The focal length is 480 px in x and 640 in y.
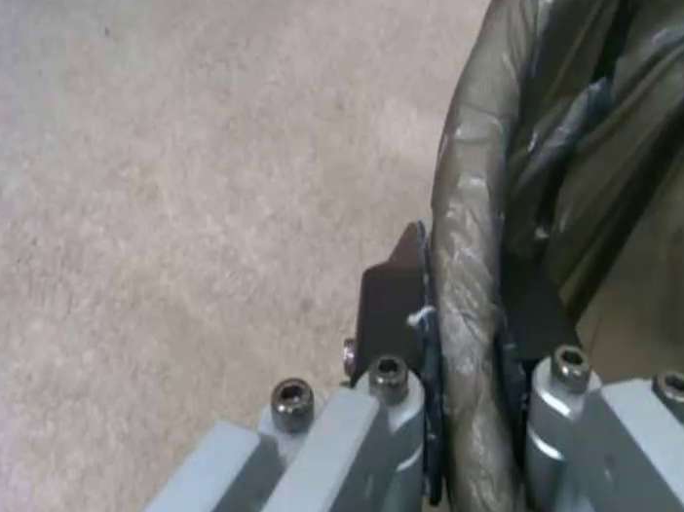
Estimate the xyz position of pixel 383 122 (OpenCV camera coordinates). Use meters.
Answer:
(0.040, -0.093, 0.445)

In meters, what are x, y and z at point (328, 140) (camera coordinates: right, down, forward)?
(-0.010, -0.077, 0.429)

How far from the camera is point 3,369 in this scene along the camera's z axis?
31.9 cm

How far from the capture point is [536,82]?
0.520ft

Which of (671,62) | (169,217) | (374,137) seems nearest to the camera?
(671,62)

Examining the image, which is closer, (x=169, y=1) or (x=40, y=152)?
(x=40, y=152)

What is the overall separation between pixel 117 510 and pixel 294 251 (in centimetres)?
17.4

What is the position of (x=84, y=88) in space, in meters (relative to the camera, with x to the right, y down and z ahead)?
(-0.212, -0.104, 0.418)

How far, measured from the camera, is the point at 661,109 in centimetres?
18.3

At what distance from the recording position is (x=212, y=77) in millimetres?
439

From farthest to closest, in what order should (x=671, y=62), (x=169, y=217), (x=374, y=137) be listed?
(x=374, y=137) → (x=169, y=217) → (x=671, y=62)

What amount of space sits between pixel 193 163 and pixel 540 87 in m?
0.304

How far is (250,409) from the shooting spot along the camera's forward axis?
32.9 cm

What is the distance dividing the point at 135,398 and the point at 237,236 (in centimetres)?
11.3

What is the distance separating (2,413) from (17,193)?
127 millimetres

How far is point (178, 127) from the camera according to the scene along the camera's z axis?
0.412 metres

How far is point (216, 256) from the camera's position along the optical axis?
37.1cm

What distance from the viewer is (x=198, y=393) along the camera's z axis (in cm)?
32.9

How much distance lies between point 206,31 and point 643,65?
386 millimetres

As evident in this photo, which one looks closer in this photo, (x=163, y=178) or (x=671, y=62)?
(x=671, y=62)

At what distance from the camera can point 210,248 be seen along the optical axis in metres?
0.373

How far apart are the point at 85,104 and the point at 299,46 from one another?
0.188m

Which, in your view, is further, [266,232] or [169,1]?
[169,1]
